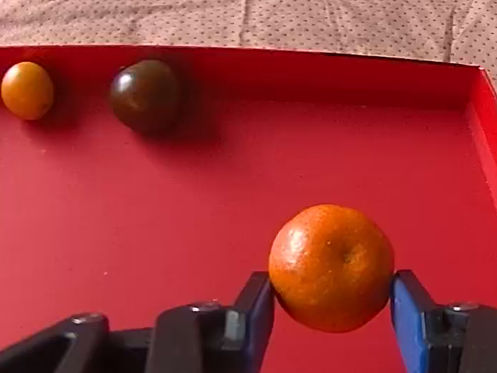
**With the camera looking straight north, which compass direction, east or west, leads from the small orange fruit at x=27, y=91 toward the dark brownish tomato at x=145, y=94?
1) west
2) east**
2

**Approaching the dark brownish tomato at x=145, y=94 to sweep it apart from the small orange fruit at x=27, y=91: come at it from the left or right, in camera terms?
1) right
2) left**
2

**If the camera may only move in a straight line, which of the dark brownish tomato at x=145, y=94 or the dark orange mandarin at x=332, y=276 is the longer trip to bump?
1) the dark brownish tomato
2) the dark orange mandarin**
1

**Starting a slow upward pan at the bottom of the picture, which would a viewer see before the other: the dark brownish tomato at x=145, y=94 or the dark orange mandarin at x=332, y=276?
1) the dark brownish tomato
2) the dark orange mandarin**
2

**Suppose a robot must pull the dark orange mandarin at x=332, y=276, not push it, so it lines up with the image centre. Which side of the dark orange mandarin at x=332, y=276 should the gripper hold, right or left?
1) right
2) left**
2

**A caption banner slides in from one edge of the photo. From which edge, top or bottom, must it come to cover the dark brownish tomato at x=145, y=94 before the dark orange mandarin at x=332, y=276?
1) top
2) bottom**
1

